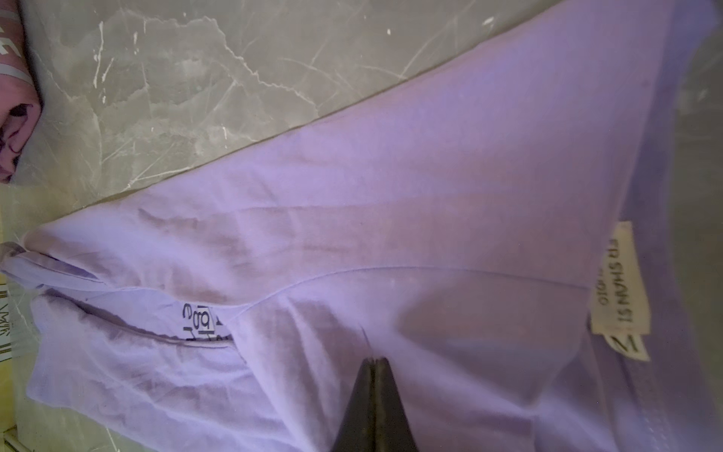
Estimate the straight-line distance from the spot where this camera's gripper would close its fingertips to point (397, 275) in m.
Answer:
0.04

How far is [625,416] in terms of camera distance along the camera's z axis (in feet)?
0.33

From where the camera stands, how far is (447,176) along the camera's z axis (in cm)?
11.9

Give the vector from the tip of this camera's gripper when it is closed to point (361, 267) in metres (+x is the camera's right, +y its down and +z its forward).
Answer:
(-0.002, -0.031, 0.035)

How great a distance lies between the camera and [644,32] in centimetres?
9.2

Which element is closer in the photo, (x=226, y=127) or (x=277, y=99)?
(x=277, y=99)

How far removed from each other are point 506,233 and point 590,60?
70 millimetres

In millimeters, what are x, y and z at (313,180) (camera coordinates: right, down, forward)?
(-28, -24, 143)

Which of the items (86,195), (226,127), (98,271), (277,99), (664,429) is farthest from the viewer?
(86,195)

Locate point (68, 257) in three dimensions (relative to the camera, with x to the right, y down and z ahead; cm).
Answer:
(-31.9, 3.0, 27.2)

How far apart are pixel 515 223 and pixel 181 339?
236 millimetres

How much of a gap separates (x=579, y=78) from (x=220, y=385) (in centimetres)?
25.0

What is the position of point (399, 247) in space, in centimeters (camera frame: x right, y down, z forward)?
(1.8, 1.0, 12.6)

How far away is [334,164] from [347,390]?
100 millimetres

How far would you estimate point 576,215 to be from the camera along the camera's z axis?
0.337 feet

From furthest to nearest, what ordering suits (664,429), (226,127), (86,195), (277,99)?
(86,195)
(226,127)
(277,99)
(664,429)

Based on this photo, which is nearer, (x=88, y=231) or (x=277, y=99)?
(x=277, y=99)

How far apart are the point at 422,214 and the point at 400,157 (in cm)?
2.8

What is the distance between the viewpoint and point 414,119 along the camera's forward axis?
123mm

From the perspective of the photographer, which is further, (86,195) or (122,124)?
(86,195)

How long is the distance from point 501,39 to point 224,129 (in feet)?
0.60

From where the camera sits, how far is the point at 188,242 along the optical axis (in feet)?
0.61

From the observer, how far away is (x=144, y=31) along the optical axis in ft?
0.77

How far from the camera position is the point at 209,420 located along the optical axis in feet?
0.58

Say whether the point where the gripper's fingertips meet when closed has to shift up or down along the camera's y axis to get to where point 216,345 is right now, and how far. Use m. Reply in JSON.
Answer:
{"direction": "down", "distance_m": 0.023}

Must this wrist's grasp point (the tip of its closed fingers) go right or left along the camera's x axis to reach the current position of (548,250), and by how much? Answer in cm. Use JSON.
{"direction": "right", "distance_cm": 7.8}

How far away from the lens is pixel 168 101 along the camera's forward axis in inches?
8.68
